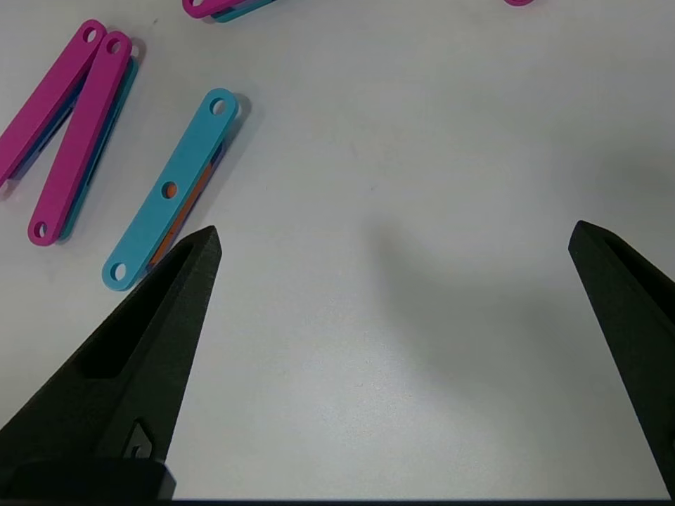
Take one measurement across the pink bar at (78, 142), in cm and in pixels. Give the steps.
Physical size ≈ 12.8 cm
Edges: (38, 244), (122, 33)
Apparent size = √((122 - 38)² + (244 - 33)²) = 227 px
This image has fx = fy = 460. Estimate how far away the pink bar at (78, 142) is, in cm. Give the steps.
Depth = focal length · physical size / apparent size = 460 · 12.8 / 227 = 25.9 cm
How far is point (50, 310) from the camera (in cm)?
25.9
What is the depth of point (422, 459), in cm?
19.8
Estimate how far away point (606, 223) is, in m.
0.193
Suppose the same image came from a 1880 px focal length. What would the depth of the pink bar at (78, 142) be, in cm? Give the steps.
Depth = focal length · physical size / apparent size = 1880 · 12.8 / 227 = 106.0 cm
